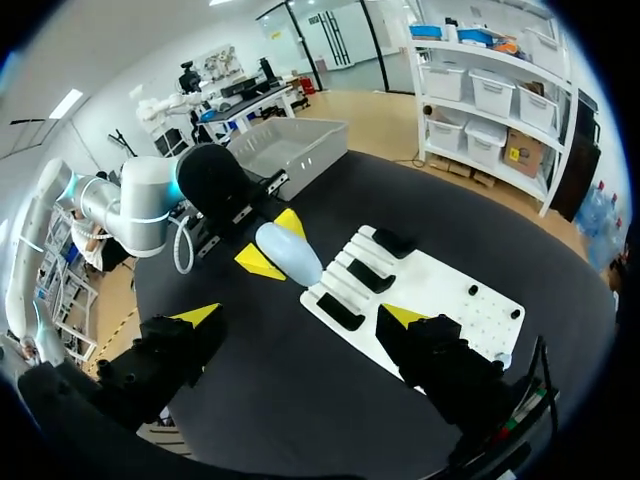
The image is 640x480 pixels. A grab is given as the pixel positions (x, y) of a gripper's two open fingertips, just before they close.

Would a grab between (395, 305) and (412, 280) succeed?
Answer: No

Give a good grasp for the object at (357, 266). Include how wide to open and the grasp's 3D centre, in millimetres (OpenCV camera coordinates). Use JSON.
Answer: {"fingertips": [[361, 293], [380, 269]], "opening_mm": 42, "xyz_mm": [82, 62, 262]}

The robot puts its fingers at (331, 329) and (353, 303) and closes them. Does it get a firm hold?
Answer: Yes

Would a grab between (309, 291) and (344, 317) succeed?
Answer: No

